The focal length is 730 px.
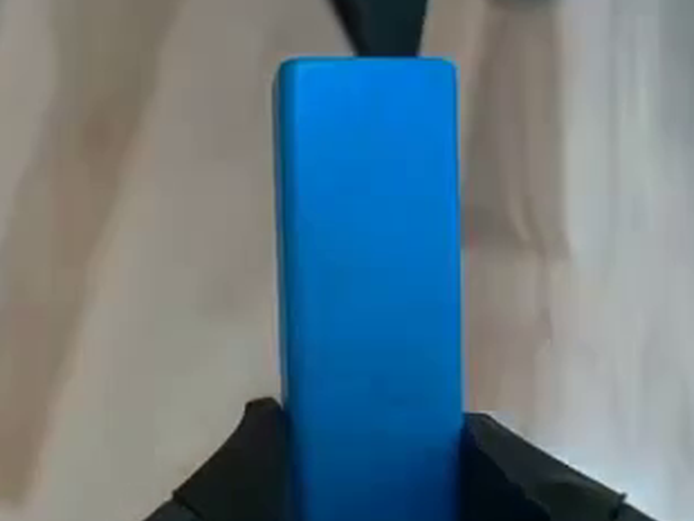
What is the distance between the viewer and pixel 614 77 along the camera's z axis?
0.924 ft

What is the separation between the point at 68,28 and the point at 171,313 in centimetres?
15.4

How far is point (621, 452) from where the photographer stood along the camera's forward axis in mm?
224

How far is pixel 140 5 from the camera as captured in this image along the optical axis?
329 millimetres

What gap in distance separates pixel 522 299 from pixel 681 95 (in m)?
0.099

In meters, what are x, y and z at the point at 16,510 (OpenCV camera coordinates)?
(-0.113, 0.086, 0.237)

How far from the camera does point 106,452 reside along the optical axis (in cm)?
24.3

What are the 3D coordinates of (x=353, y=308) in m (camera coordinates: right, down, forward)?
(0.001, 0.007, 0.099)

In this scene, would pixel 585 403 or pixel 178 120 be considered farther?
pixel 178 120

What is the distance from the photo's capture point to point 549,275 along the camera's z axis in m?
0.251

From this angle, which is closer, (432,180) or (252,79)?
(432,180)

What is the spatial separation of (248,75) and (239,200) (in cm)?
5.9

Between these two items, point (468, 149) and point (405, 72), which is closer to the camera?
point (405, 72)

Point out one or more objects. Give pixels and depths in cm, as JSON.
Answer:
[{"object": "long blue plastic block", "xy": [367, 324], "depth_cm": 9.9}]

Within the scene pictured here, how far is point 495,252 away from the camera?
25.7 centimetres

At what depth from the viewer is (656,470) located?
0.722 ft

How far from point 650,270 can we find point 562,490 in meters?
0.187

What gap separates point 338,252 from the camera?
0.099 metres
